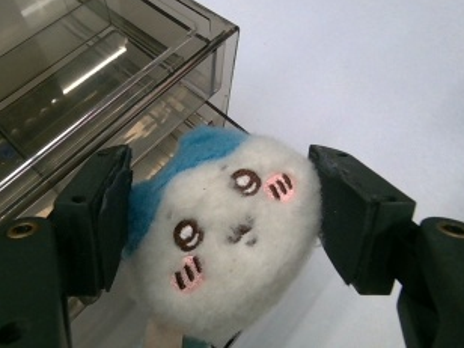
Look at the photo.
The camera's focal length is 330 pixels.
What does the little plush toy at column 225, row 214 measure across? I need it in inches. around 1.8 in
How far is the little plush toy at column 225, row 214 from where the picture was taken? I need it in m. around 0.075 m
